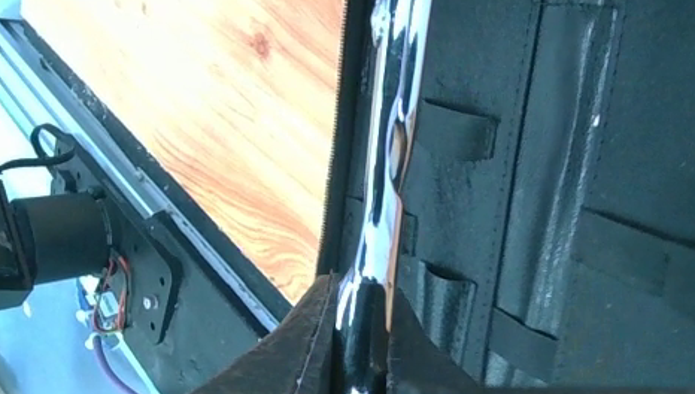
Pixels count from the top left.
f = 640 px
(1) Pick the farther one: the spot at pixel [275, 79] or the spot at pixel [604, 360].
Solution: The spot at pixel [275, 79] is further.
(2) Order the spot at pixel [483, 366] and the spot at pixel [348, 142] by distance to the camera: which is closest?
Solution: The spot at pixel [483, 366] sits closer.
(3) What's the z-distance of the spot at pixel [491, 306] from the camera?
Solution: About 9.7 inches.
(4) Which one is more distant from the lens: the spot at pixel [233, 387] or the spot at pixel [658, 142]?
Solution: The spot at pixel [658, 142].
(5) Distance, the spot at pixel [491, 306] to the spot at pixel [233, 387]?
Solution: Close to 7.0 inches.
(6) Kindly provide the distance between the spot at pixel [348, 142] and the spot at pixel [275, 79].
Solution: I'd say 2.7 inches.
